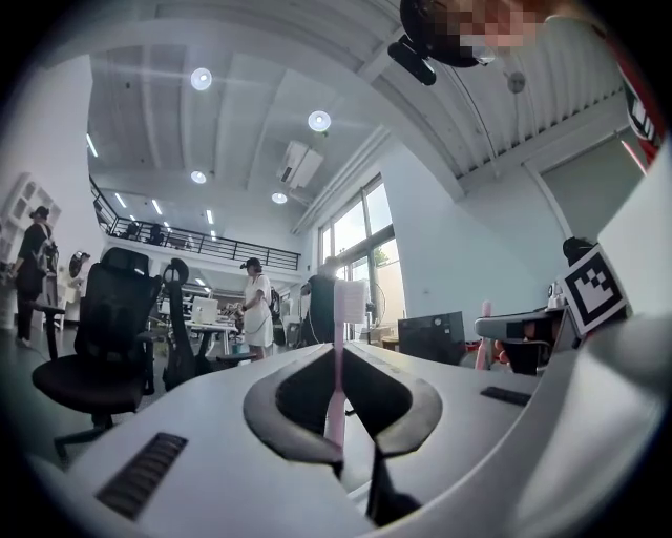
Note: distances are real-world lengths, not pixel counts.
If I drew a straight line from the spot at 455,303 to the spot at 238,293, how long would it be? roughly 28.3 feet
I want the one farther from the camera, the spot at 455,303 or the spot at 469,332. The spot at 455,303 lies farther out.
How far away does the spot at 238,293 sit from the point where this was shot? Maybe 24.2 feet.
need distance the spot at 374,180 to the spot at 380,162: Looks like 2.3 feet.
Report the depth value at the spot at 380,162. 11.9 feet from the camera.
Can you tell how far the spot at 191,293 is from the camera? 15.6 feet or so.
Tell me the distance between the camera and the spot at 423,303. Roughly 7.5 feet from the viewpoint.
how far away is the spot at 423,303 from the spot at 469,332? Straight line: 2.6 feet.
